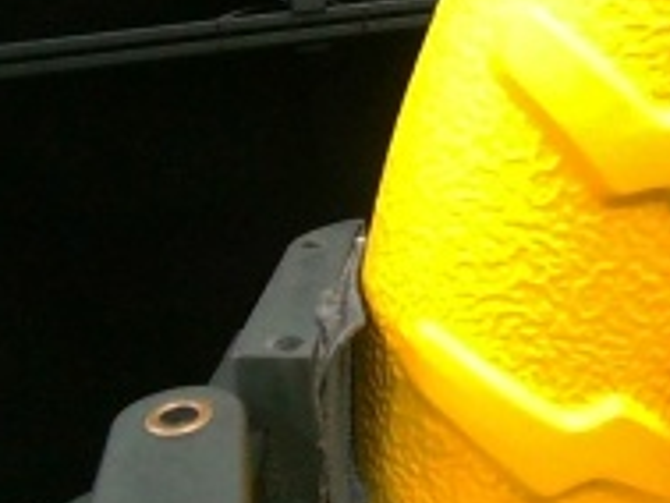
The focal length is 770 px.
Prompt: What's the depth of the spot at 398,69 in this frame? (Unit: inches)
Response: 42.5

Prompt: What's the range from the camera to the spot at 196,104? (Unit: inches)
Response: 41.0

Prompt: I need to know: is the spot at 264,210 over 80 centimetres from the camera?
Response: Yes

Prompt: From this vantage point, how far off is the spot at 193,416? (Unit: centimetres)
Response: 7.7

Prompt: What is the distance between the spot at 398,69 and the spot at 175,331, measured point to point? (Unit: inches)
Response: 19.0

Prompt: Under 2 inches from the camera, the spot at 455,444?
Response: No

